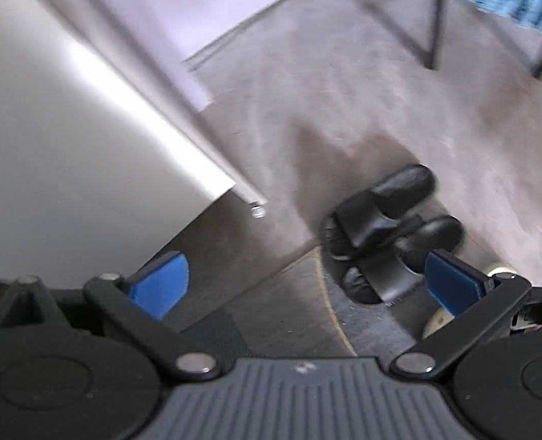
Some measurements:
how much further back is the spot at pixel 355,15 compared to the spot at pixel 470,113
~14.4 centimeters
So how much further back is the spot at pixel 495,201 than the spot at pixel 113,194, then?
~21.9 centimeters
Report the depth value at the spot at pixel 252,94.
~95.5 centimeters
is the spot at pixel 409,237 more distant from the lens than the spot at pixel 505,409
yep
